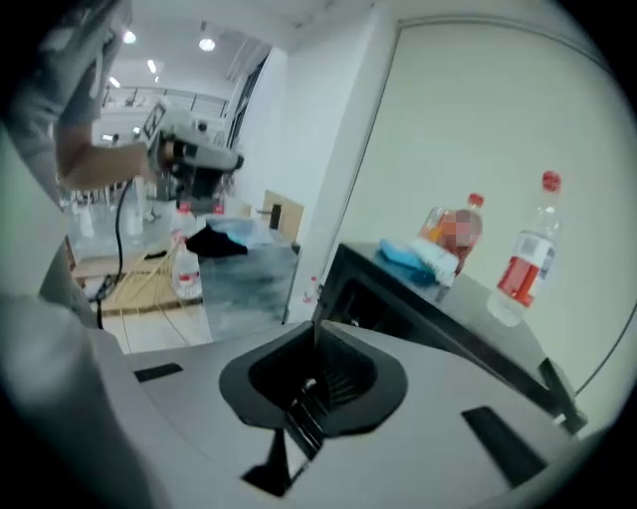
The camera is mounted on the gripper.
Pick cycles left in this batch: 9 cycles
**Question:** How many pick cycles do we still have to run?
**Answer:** 9 cycles

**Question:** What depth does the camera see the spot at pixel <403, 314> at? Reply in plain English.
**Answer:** I'd say 15.4 centimeters.

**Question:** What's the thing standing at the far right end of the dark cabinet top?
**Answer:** A clear plastic bottle

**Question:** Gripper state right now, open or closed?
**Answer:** Can't tell from this view

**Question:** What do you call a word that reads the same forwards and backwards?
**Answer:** A palindrome

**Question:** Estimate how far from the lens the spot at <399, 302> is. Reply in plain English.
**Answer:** That's 15.8 centimeters.

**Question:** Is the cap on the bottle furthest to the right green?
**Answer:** No, that bottle's cap is red.

